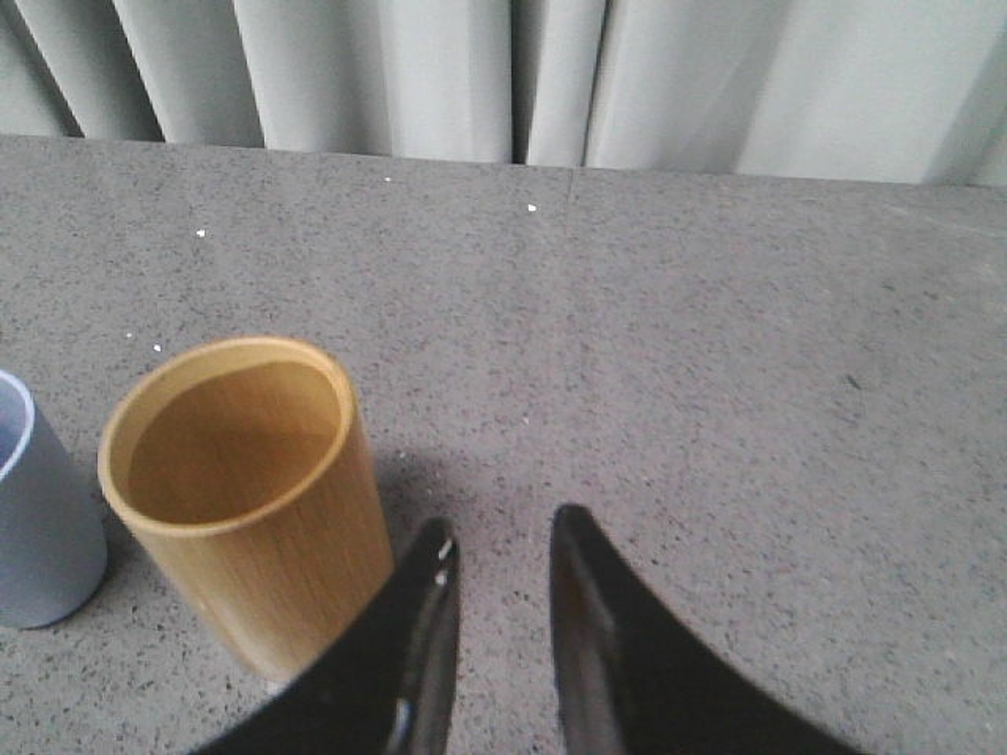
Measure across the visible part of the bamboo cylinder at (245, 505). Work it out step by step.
Actual size ≈ 8.0 cm
Edge pixels: (165, 574), (357, 410)
Size in pixels = √((357 − 165)² + (574 − 410)²) = 253 px
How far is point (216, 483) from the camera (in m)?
0.300
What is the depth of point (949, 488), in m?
0.382
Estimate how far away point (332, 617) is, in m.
0.287
